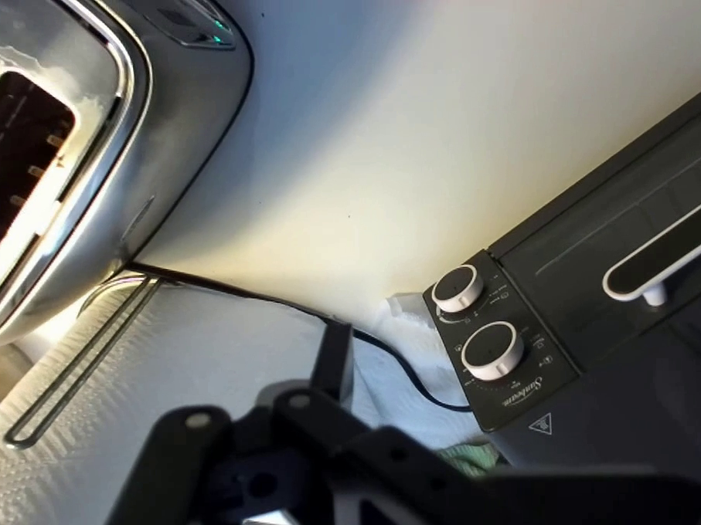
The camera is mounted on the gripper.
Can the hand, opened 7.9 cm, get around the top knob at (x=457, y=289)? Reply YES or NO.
YES
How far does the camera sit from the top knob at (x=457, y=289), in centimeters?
44.2 cm or so.
